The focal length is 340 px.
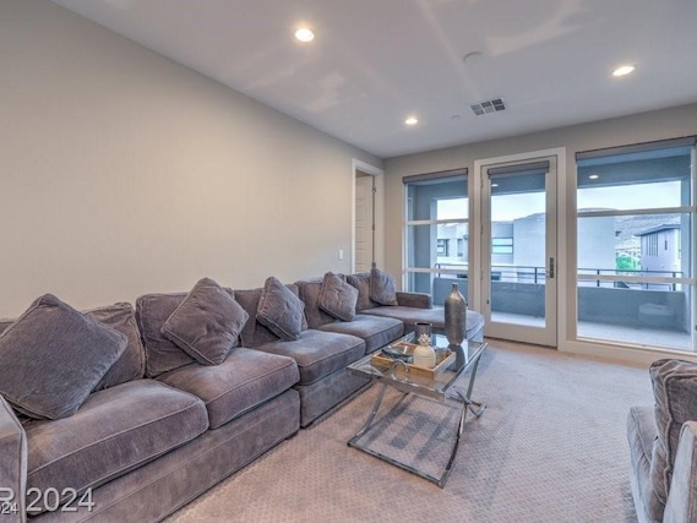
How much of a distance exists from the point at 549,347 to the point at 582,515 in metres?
3.10

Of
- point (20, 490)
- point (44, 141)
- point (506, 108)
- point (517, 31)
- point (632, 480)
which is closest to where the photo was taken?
point (20, 490)

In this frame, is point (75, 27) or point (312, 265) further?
point (312, 265)

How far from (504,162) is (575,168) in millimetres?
810

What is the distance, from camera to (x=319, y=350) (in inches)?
99.8

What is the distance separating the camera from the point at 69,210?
209cm

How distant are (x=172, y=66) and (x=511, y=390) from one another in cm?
392

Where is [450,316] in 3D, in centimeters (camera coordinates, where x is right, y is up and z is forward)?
(77, -42, 260)

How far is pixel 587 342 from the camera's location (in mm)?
4132

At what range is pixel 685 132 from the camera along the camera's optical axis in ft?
11.8

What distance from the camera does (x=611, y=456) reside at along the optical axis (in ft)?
6.84

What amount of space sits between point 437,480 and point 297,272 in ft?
8.44

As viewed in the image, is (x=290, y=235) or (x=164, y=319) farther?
(x=290, y=235)

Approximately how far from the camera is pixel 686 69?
2895 mm

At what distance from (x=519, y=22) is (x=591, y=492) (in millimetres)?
2834

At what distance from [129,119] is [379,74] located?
1992mm

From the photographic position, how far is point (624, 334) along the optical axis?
13.4 feet

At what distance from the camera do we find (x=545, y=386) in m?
3.12

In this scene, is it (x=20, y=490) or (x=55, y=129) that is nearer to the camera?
(x=20, y=490)

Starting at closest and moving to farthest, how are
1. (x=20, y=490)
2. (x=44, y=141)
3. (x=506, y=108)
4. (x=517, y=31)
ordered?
(x=20, y=490) < (x=44, y=141) < (x=517, y=31) < (x=506, y=108)

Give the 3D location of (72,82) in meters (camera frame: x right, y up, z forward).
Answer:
(-1.75, 1.14, 2.10)

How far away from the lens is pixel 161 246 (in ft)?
8.46

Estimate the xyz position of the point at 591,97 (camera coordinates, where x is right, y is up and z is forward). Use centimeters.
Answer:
(239, 162, 340)
